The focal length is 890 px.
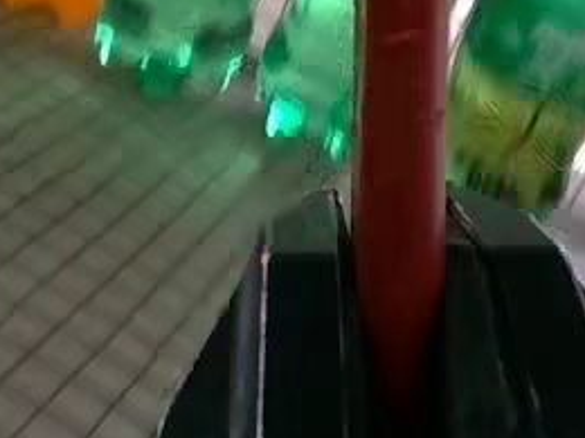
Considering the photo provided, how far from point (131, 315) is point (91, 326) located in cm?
1.3

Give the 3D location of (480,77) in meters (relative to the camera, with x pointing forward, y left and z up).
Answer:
(0.307, -0.065, 0.049)

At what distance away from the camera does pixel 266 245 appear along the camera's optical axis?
78mm

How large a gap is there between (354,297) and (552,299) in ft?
0.05

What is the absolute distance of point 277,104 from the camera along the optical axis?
340 millimetres

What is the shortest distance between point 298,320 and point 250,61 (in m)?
0.31

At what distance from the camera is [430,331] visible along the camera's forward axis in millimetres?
73

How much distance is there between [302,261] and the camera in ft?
0.25

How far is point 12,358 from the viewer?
0.749ft

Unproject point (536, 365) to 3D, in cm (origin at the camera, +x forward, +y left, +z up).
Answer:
(6.6, -1.8, -1.1)

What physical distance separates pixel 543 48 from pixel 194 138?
5.45 inches

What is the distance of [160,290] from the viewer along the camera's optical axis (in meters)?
0.27

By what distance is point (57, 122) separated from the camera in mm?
326

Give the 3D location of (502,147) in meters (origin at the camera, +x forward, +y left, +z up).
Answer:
(0.309, -0.073, 0.025)

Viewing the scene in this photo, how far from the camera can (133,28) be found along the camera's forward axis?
323mm

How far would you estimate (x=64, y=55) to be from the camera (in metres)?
0.36
